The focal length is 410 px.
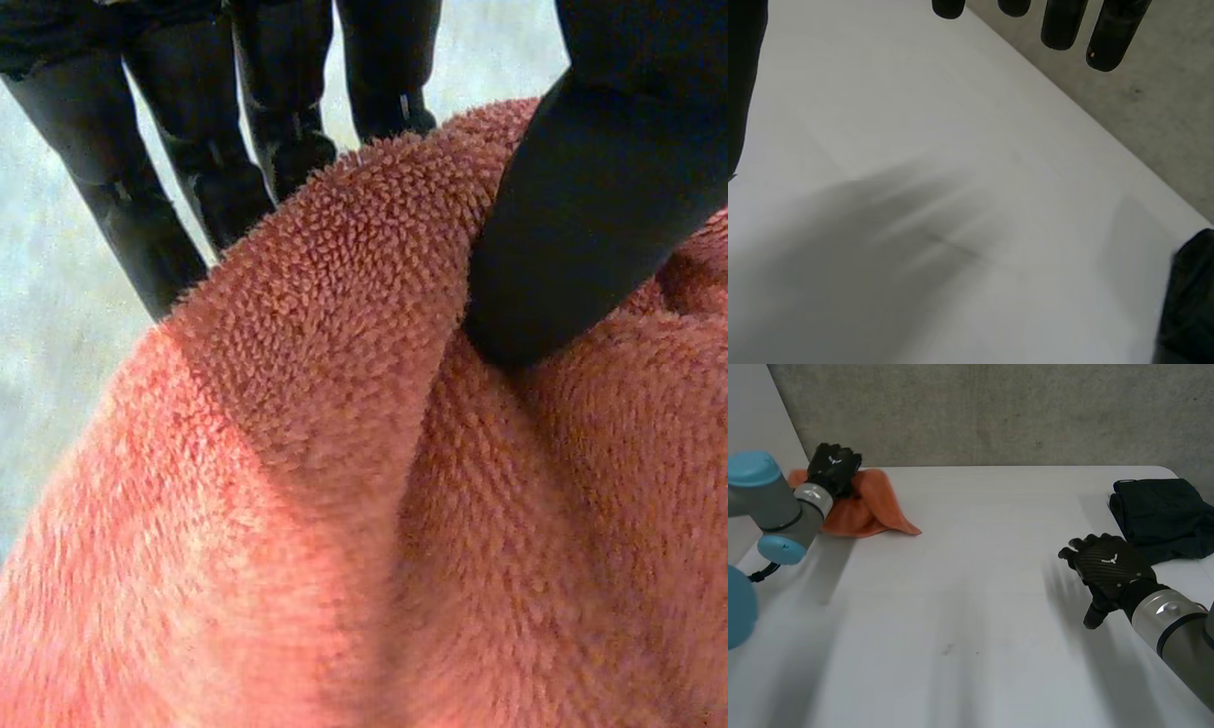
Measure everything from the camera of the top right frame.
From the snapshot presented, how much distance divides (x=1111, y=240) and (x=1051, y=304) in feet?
0.480

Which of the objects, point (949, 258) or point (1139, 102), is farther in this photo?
point (1139, 102)

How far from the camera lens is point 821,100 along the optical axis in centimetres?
29.2

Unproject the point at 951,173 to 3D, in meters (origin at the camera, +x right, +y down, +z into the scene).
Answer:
(-0.016, -0.007, 0.326)

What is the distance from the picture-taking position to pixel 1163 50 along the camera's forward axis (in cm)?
63.2

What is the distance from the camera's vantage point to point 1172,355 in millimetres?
316

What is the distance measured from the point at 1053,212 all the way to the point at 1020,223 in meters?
0.057

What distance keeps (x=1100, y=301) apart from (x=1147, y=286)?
85 mm

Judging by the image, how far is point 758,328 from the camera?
0.172 meters

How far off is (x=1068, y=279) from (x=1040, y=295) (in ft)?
0.135

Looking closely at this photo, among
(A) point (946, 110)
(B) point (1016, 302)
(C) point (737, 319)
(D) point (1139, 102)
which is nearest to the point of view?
(C) point (737, 319)

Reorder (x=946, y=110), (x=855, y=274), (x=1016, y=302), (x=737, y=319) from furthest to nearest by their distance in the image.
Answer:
(x=946, y=110)
(x=1016, y=302)
(x=855, y=274)
(x=737, y=319)

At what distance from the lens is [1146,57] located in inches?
25.45

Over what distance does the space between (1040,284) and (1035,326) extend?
38 millimetres

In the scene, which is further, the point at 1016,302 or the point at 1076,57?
the point at 1076,57

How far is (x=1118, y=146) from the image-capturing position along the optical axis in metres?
0.672

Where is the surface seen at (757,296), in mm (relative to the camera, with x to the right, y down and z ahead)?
(-96, 52, 178)

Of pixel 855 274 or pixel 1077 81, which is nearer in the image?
pixel 855 274

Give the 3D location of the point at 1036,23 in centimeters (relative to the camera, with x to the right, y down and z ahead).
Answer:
(11.5, -27.9, 71.1)

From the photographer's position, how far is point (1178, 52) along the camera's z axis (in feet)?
2.044

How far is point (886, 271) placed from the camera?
0.225 meters

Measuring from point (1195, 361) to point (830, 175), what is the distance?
0.283m

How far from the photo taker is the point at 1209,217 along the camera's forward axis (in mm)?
664
